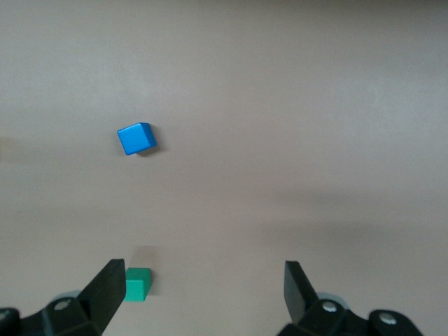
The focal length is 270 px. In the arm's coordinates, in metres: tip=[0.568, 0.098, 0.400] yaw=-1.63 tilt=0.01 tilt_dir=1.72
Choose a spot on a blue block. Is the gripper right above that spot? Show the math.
Blue block: at (137, 138)
Going straight down, the gripper lands at: (221, 174)
Error right in the picture: about -0.154 m
Error up in the picture: about 0.078 m
Picture right, in the arm's axes = (cos(yaw), sin(yaw)) = (cos(-1.63), sin(-1.63)) = (-0.059, -0.998)
Picture up, in the arm's axes = (-sin(yaw), cos(yaw)) = (0.998, -0.059)
Move = error right * picture right + error up * picture up = -0.154 * (-0.059, -0.998) + 0.078 * (0.998, -0.059) = (0.087, 0.149) m
Target = tip + move = (0.568, 0.098) + (0.087, 0.149) = (0.655, 0.247) m
Length of the move = sqrt(0.087^2 + 0.149^2) = 0.173 m
Lined up (within 0.02 m)? 0.173 >= 0.02, so no
